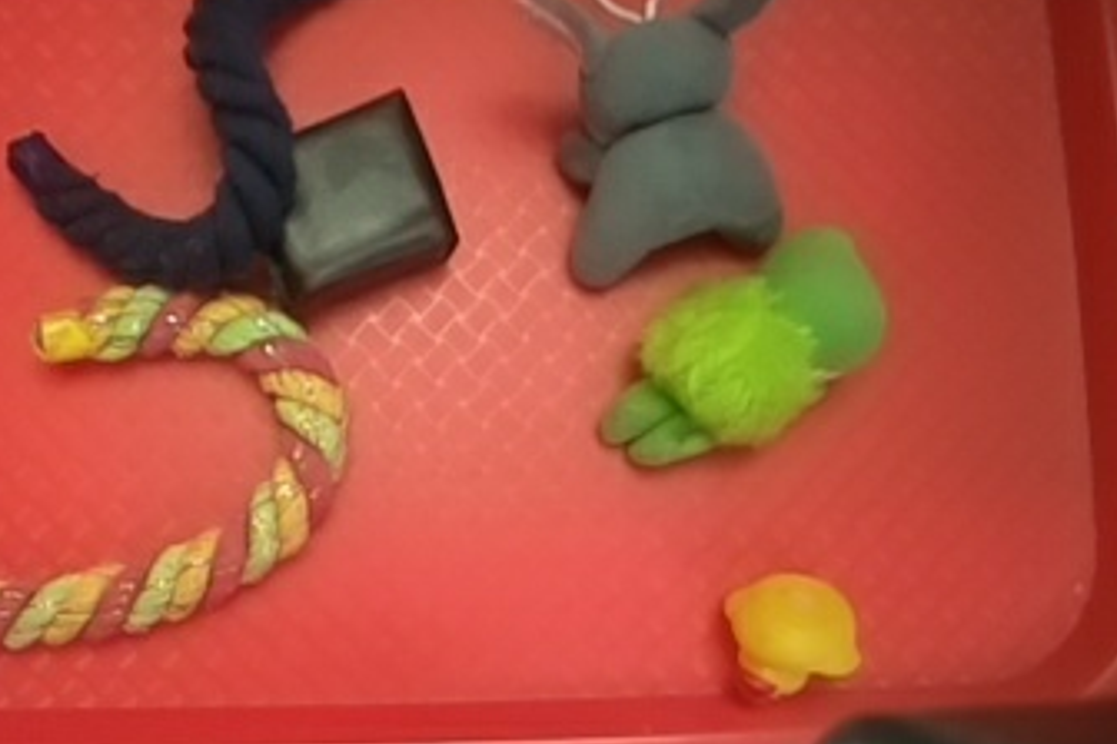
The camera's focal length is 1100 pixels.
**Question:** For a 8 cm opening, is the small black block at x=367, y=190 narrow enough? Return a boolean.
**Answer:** true

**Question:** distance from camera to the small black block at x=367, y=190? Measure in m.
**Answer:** 0.27 m

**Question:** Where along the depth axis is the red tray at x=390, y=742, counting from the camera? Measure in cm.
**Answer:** 27 cm

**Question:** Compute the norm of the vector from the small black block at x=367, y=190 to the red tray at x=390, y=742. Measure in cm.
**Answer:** 14 cm

